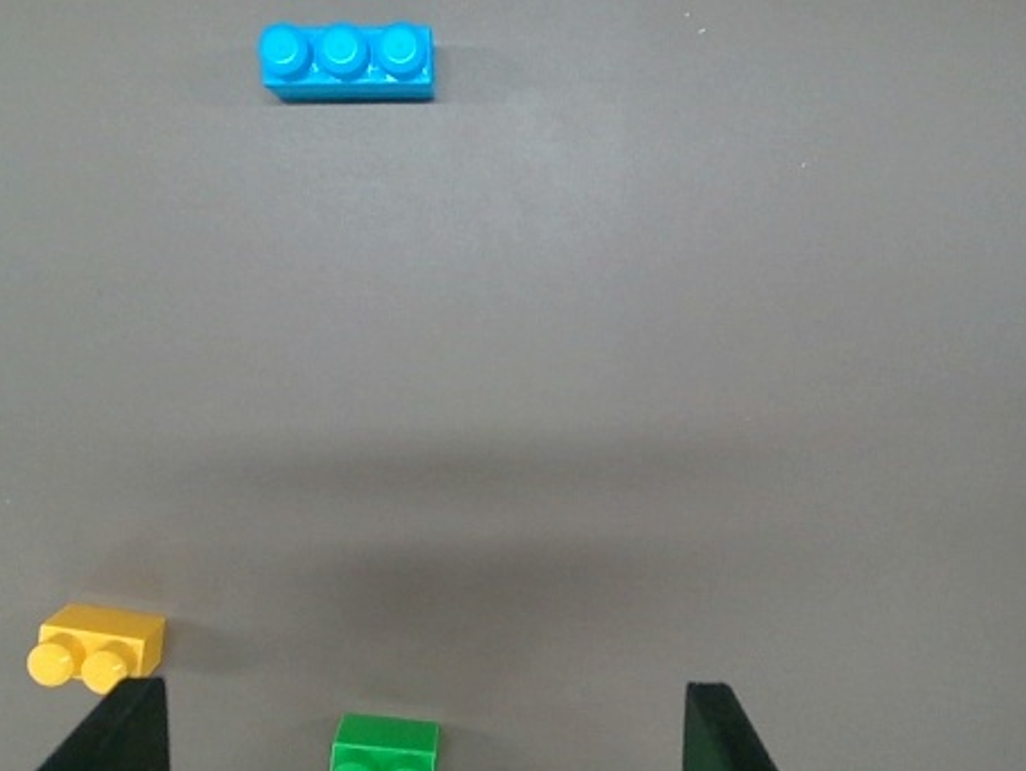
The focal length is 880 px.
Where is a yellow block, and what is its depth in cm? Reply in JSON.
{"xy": [105, 643], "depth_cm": 51.9}
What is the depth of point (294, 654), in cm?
56.2
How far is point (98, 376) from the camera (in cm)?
54.1
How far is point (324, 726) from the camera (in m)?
0.568
